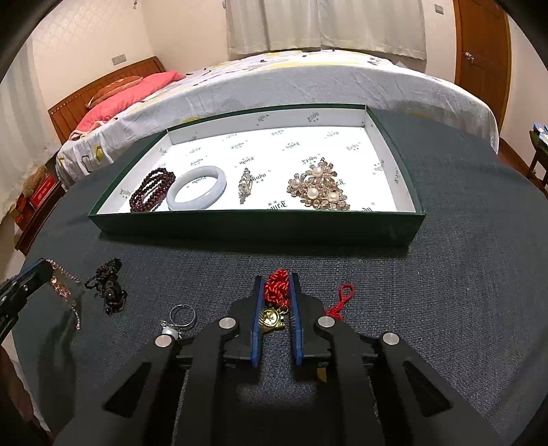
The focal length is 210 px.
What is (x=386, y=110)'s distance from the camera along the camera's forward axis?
0.349 metres

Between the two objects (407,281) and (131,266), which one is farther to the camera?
(131,266)

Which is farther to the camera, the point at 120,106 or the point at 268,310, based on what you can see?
the point at 120,106

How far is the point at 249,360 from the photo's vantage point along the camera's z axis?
63mm

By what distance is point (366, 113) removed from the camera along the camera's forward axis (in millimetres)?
232

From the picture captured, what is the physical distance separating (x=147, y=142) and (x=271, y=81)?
34.4cm

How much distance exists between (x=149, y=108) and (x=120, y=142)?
0.659ft

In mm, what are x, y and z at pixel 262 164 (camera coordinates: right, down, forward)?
(-16, -72, 223)

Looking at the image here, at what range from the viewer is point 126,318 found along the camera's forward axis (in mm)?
127

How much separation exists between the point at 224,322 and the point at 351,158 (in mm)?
202

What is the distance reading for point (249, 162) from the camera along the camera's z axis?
0.757 feet

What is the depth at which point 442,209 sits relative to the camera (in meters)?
0.148

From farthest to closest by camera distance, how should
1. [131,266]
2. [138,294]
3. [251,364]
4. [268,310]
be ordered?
[131,266], [138,294], [268,310], [251,364]

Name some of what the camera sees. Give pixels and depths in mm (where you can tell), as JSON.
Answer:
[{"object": "gold charm", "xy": [272, 318], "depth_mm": 114}, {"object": "red knotted cord", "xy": [278, 286]}, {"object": "dark red bead bracelet", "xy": [150, 190]}, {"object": "large pearl-and-crystal brooch", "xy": [319, 189], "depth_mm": 169}, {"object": "small crystal brooch", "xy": [246, 184], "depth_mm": 202}, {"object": "pale bangle", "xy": [197, 189]}]

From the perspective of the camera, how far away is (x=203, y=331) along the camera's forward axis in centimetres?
7.1

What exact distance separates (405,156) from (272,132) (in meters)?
0.181

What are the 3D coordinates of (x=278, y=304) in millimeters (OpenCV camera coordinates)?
(1, 43, 116)

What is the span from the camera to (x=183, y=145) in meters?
0.310
